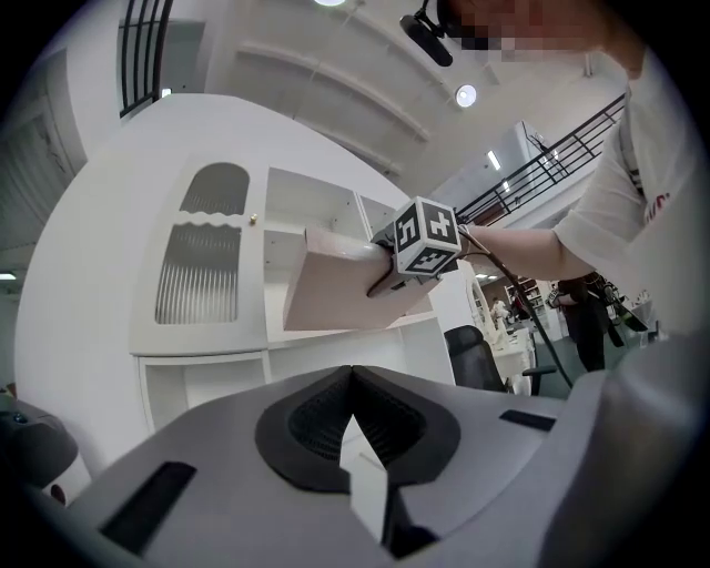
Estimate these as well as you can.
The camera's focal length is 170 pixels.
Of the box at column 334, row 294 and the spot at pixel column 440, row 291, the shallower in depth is the box at column 334, row 294.
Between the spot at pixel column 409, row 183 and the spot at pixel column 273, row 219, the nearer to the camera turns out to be the spot at pixel column 273, row 219.
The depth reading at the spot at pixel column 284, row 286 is 0.62 m.
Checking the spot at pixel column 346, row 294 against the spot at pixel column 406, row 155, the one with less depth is the spot at pixel column 346, row 294.
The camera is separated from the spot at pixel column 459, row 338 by 1.00 m.
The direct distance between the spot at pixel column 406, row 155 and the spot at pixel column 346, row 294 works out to 5.62 m.
